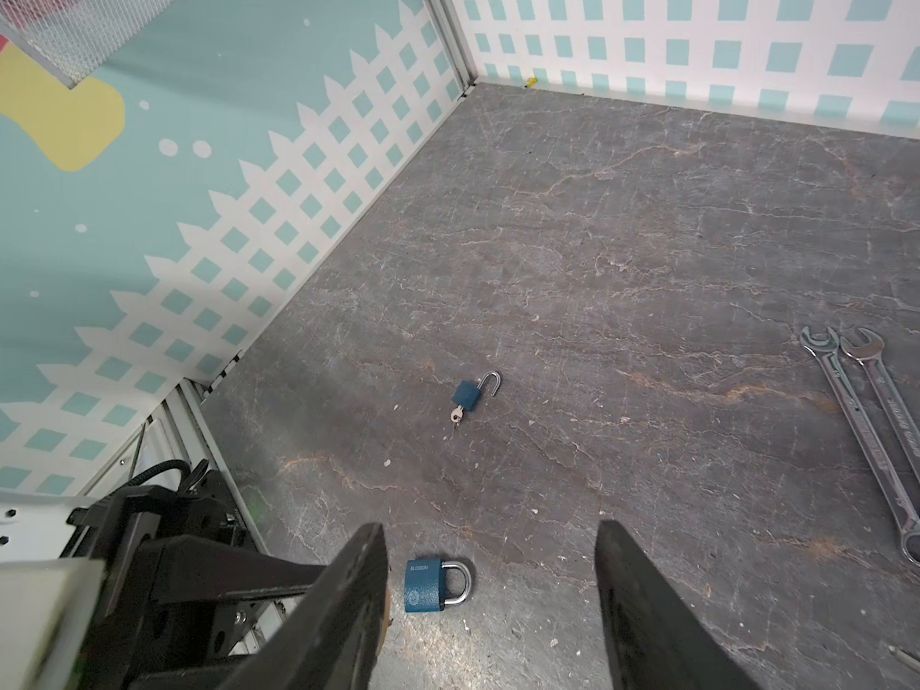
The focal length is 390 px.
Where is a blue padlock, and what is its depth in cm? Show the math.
Pixel: (425, 578)
Edge pixels: (405, 586), (471, 584)
Span in pixels = √((471 - 405)² + (586 - 584)²) = 66 px
True span ≈ 5.9 cm
Distance = focal length × true span / span in pixels = 390 × 5.9 / 66 = 34.9 cm
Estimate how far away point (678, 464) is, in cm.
32.2
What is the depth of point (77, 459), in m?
0.575
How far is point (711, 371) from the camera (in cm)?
34.5
